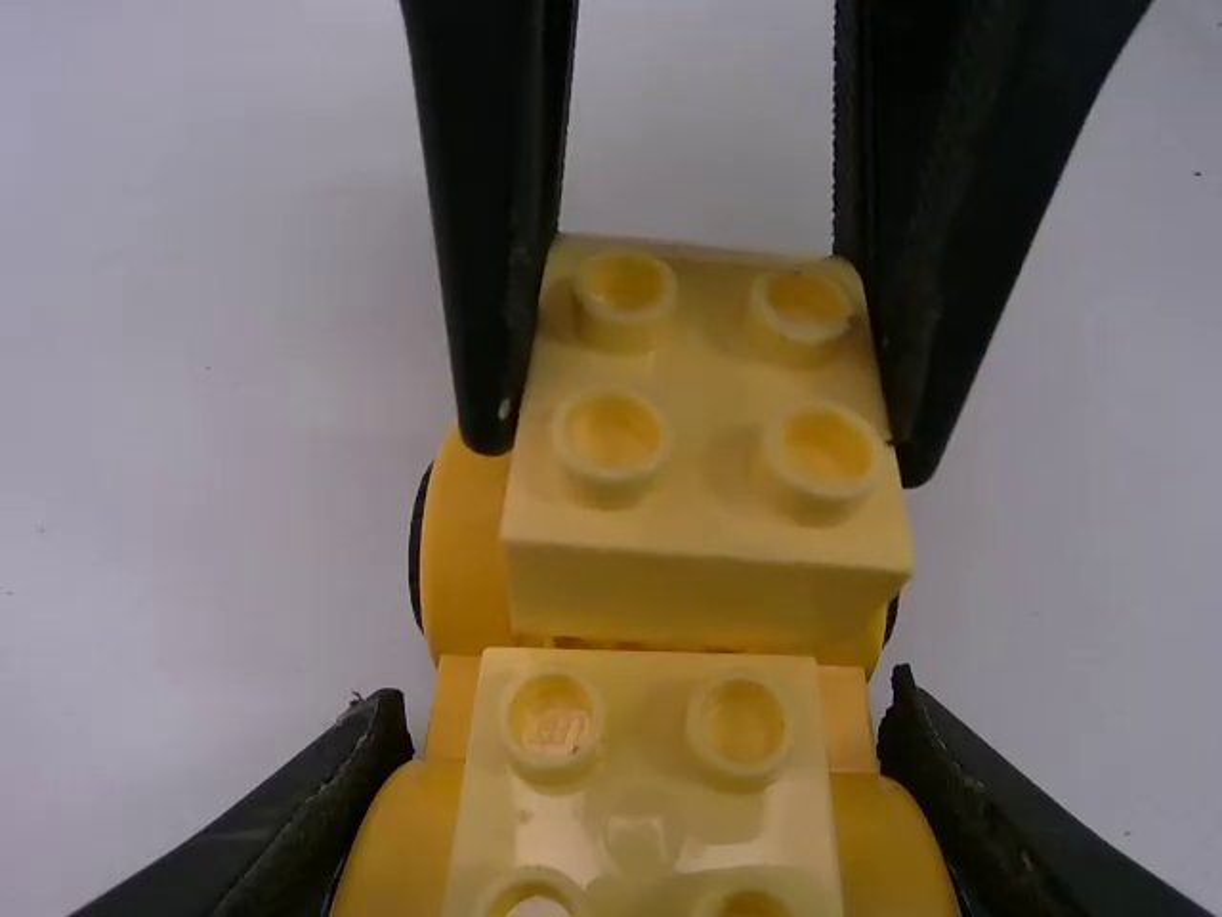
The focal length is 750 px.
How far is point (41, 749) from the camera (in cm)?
10.3
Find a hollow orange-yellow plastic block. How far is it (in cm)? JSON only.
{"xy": [701, 497], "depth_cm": 6.1}
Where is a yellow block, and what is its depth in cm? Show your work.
Position in the image: (642, 784)
Edge pixels: (463, 783), (827, 783)
Size in pixels = 827 - 463 = 364 px
Actual size ≈ 3.0 cm
Distance from the camera = focal length * actual size / size in pixels = 750 * 3.0 / 364 = 6.2 cm
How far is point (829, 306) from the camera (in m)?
0.070
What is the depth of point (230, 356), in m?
0.145
